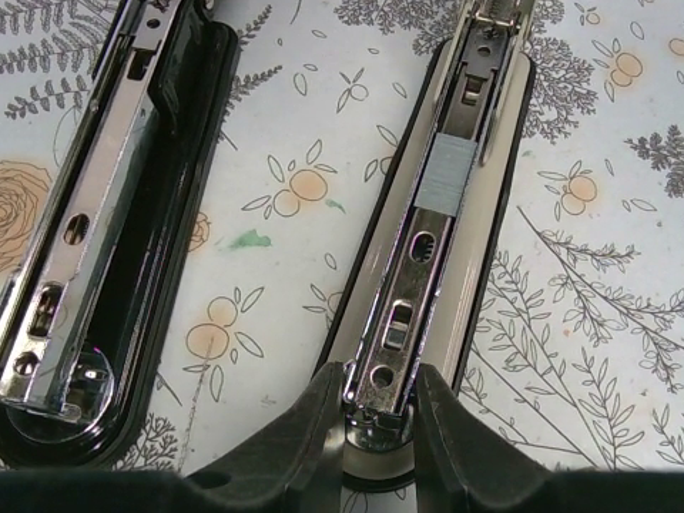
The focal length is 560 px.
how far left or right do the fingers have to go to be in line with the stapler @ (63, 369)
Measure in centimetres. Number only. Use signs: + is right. -7.9
